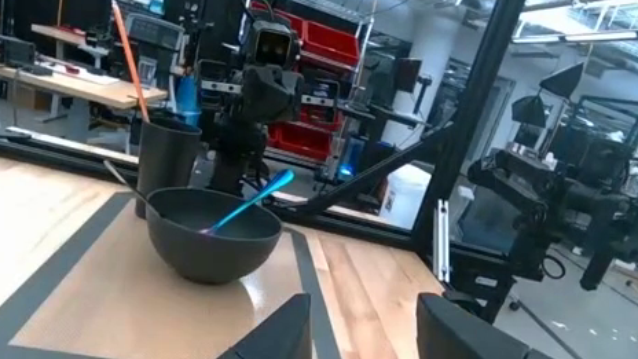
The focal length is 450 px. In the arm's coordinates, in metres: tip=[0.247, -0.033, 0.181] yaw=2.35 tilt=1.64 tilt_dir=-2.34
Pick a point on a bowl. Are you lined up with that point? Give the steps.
Bowl: pixel (215, 257)
Where the gripper would land if lowered straight down: below the picture
Gap right in the picture ≈ -0.090 m
Gap up in the picture ≈ 0.320 m
Picture right, in the arm's axes = (cos(yaw), sin(yaw)) = (cos(2.35), sin(2.35)) = (-0.703, 0.711)
Picture up, in the arm's axes = (-sin(yaw), cos(yaw)) = (-0.711, -0.703)
Move = gap right · picture right + gap up · picture up = -0.090 · (-0.703, 0.711) + 0.320 · (-0.711, -0.703) = (-0.164, -0.289) m
New position = tip + move = (0.247, -0.033) + (-0.164, -0.289) = (0.083, -0.322) m
Length of the move = √((-0.164)² + (-0.289)²) = 0.332 m
Lined up (within 0.02 m)? 0.332 ≥ 0.02, so no
